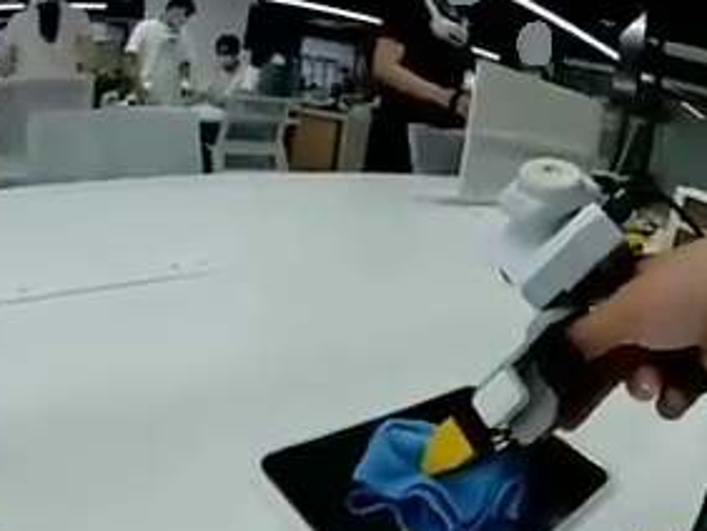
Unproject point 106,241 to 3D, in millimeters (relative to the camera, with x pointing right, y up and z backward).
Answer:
(-379, 46, -762)

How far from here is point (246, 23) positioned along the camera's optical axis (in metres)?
5.152

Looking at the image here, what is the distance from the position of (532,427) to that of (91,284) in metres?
0.539

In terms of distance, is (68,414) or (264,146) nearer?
(68,414)

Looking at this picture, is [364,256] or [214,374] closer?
[214,374]

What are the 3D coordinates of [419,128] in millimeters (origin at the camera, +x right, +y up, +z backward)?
(246, 504, -1900)

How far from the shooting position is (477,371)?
1.692 feet

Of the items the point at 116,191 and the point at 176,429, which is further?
the point at 116,191

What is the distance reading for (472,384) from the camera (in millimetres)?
489

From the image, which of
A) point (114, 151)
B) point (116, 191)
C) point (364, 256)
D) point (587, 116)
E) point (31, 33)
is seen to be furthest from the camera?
point (31, 33)

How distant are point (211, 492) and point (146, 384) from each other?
0.142 metres

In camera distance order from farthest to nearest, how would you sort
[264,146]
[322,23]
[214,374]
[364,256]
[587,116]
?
[322,23], [264,146], [587,116], [364,256], [214,374]

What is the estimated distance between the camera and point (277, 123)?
429.0 cm

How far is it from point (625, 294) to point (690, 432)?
32.5 cm

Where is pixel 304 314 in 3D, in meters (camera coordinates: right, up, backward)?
(-0.055, -0.055, -0.595)

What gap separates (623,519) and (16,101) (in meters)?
2.107

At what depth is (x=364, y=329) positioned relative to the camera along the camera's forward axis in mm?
575

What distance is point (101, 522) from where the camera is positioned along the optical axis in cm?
26.6

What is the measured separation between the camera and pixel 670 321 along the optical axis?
231mm

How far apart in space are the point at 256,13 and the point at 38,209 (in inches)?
194.51

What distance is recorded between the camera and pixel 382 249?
2.896 ft

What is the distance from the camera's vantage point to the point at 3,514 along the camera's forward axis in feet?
0.818

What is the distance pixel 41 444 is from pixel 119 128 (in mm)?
1077
